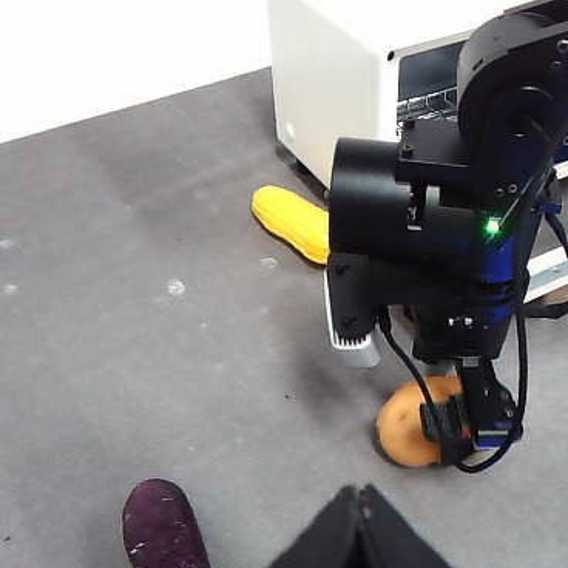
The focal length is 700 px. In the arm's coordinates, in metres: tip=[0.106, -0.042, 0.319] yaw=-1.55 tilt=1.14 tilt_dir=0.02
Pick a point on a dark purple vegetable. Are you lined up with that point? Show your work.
Dark purple vegetable: pixel (167, 554)
Spot straight below the gripper: below the picture
Error right in the picture ~ -0.115 m
Error up in the picture ~ 0.153 m
Picture right, in the arm's axes = (cos(yaw), sin(yaw)) = (cos(-1.55), sin(-1.55)) = (0.021, -1.000)
Picture up, in the arm's axes = (-sin(yaw), cos(yaw)) = (1.000, 0.021)
Move = error right * picture right + error up * picture up = -0.115 * (0.021, -1.000) + 0.153 * (1.000, 0.021) = (0.151, 0.118) m
Goal = tip + move = (0.106, -0.042) + (0.151, 0.118) = (0.257, 0.076) m
Distance to move = sqrt(0.151**2 + 0.118**2) = 0.192 m
Lined up (within 0.02 m)? 0.192 >= 0.02, so no
